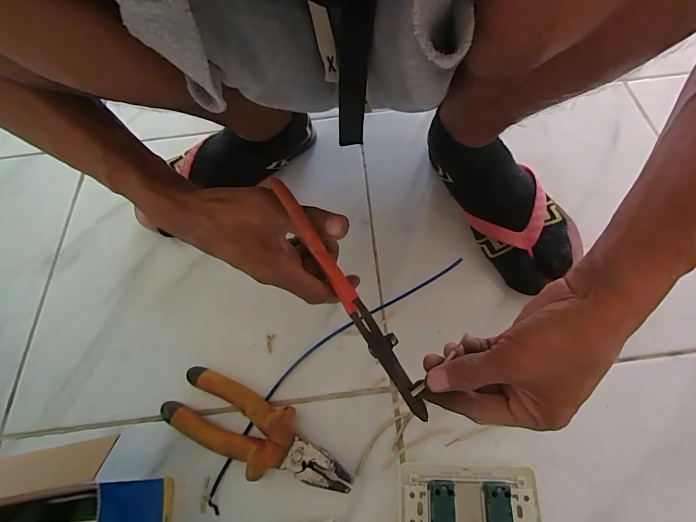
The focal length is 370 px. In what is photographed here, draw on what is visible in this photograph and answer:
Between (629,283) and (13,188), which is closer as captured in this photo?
(629,283)

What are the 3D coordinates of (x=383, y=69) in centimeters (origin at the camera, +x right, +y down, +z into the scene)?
(3.1, -16.2, 31.8)

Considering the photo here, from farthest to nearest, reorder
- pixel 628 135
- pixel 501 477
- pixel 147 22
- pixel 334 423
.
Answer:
pixel 628 135 → pixel 334 423 → pixel 501 477 → pixel 147 22

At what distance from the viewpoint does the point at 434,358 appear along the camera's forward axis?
26.1 centimetres

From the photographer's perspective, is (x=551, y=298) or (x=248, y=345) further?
(x=248, y=345)

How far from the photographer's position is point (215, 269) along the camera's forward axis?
46.3 centimetres

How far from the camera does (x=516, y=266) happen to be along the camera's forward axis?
397mm

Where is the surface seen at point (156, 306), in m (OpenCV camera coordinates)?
(-0.221, 0.054, 0.445)

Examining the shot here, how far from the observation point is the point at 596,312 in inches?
8.02

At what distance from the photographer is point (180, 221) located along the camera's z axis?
276 mm

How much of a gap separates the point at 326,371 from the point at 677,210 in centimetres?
31.6

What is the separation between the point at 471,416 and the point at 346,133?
278 mm

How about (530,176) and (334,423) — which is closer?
(334,423)

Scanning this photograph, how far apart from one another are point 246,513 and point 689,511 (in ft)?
1.257

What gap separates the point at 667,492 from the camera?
29.4cm

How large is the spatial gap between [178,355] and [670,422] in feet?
1.627

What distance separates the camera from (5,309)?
45.4cm

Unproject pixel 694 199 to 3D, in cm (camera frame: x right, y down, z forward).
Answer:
(19.5, -3.4, 19.3)

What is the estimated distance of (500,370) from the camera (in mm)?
218

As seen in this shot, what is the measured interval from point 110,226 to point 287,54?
1.135 ft

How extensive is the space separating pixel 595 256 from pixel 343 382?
257 millimetres

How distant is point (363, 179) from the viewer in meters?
0.500

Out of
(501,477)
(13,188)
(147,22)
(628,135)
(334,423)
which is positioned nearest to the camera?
(147,22)
